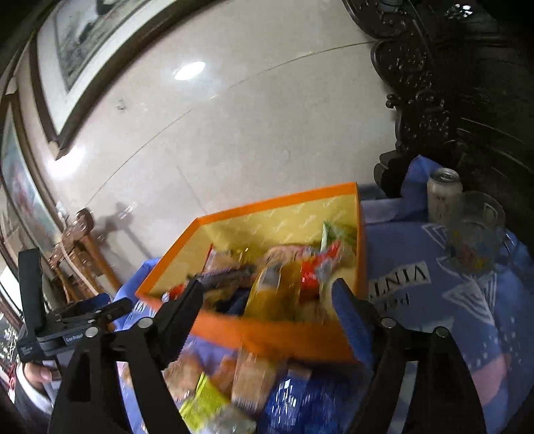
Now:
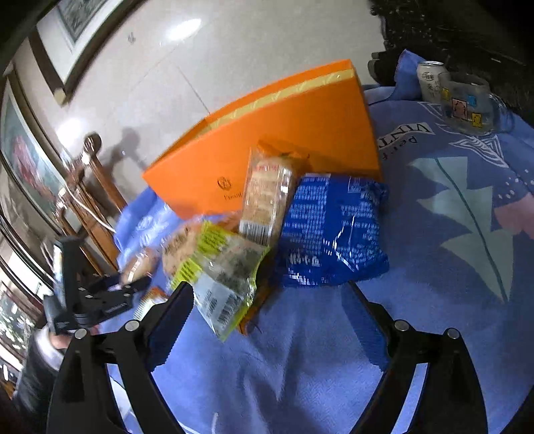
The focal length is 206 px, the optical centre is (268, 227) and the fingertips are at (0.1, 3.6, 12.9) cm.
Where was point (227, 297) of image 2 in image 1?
out of view
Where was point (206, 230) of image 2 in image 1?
[204, 388]
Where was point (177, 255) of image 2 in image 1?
[177, 385]
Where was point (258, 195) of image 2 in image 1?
[247, 382]
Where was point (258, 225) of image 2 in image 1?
[246, 400]
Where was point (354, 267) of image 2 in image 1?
out of view
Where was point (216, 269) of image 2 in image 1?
[216, 429]
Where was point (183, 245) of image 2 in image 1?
[181, 377]
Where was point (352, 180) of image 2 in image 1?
[325, 388]
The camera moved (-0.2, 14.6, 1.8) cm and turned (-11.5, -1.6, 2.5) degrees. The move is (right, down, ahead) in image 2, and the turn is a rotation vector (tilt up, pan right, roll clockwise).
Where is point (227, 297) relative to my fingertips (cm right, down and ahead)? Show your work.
Same point in image 1: out of view, so can't triangulate
Estimated depth ≈ 13.4 cm
Right of the camera ≈ -2.8 cm
Down from the camera ≈ 4.8 cm
Offset = (right, down, depth) − fingertips = (-2.8, 4.8, 13.4) − (0.1, 3.6, 12.9) = (-2.9, 1.2, 0.5) cm
Would the fingertips close on that exact spot? maybe
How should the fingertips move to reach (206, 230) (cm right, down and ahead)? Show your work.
Same point in image 1: (204, 388)
Lens distortion: too large to triangulate
Estimated depth ≈ 18.3 cm
Right of the camera = (x − centre x) × depth ÷ focal length = (206 − 268) × 18.3 ÷ 206 = -5.5 cm
Down from the camera = (y − centre y) × depth ÷ focal length = (230 − 227) × 18.3 ÷ 206 = 0.3 cm
Offset = (right, down, depth) − fingertips = (-5.5, 0.3, 18.3) − (0.1, 3.6, 12.9) = (-5.6, -3.3, 5.4) cm
Would the fingertips close on that exact spot? no
